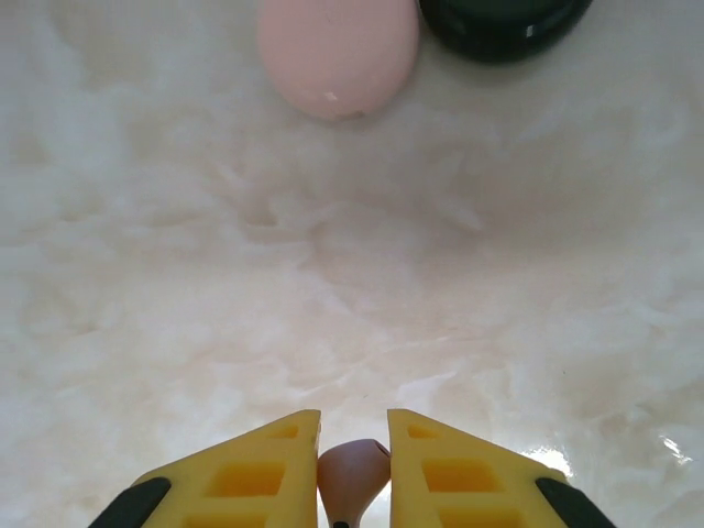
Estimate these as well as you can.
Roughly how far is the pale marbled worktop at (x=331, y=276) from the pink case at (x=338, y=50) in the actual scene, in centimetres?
That's roughly 7.1 cm.

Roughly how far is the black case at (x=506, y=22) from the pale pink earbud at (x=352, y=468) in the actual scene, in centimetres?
That's roughly 11.8 cm.

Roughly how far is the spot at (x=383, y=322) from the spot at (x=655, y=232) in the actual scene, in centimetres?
That's roughly 8.9 cm.

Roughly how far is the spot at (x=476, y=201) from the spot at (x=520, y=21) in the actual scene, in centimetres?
That's roughly 5.1 cm.

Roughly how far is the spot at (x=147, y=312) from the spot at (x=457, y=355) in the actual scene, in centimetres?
That's roughly 11.6 cm.

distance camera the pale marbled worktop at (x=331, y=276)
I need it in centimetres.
Roughly 15.1 cm from the viewpoint.

